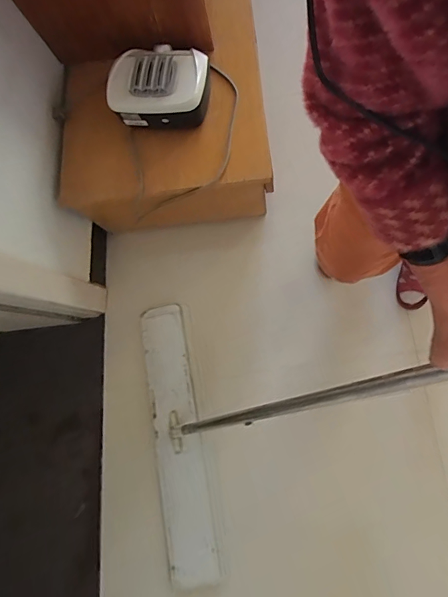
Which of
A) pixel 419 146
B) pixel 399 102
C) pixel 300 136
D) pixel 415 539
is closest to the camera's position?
pixel 399 102

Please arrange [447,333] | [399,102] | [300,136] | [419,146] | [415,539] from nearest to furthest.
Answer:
[399,102]
[419,146]
[447,333]
[300,136]
[415,539]

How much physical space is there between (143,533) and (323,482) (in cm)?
44.9

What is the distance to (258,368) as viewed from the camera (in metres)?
1.17

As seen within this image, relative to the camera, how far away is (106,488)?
1.11 m

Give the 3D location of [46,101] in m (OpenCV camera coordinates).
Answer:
(-0.441, -0.495, 0.984)

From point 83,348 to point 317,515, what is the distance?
0.74 m

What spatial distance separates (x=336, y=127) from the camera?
30.4 cm

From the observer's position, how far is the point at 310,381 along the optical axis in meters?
1.14

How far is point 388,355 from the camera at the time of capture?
3.617 ft

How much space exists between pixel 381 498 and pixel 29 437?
2.974 feet

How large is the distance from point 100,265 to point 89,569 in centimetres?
70.3

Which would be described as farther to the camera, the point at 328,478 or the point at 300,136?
the point at 328,478

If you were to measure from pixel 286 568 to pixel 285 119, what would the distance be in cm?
110.6

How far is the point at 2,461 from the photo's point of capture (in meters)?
1.17

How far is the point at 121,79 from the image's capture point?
0.84 m

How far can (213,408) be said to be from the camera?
114.5cm

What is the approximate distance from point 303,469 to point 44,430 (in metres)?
0.67

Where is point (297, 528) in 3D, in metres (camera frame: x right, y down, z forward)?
(0.191, 0.533, 1.194)

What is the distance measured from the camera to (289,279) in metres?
1.18

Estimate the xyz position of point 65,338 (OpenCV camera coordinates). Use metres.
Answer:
(-0.427, 0.082, 1.249)

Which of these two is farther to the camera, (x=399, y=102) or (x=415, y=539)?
(x=415, y=539)

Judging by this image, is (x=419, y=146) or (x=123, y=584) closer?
(x=419, y=146)
